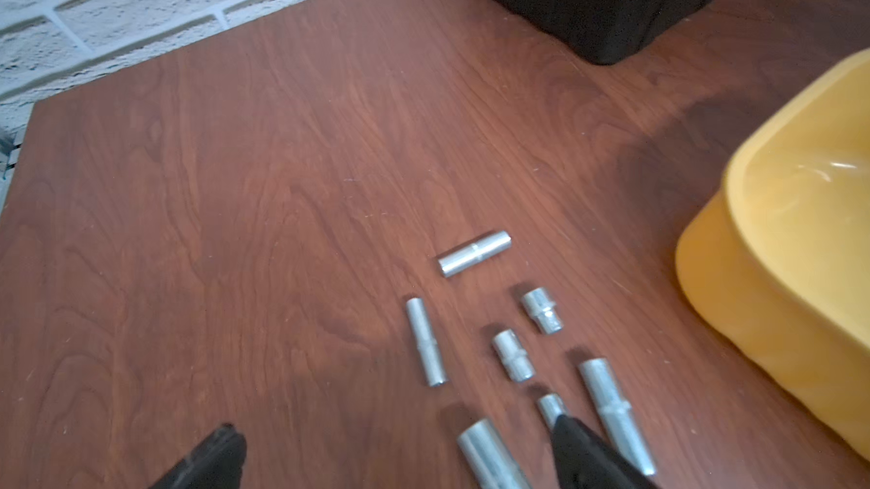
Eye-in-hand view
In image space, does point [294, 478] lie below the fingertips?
Yes.
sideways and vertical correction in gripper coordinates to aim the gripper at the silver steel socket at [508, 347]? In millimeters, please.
You'd move 56 millimeters right and 38 millimeters down.
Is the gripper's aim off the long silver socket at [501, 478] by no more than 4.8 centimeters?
no
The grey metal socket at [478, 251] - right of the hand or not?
yes
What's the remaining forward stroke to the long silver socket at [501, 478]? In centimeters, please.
2.4 centimeters or so.
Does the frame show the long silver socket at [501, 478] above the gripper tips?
No.
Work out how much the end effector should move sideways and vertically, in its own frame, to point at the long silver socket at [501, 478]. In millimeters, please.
Shift 44 millimeters right and 67 millimeters down.
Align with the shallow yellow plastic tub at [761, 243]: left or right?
Confirmed: right.
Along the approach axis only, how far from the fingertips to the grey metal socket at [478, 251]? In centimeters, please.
Around 11.7 centimeters to go.
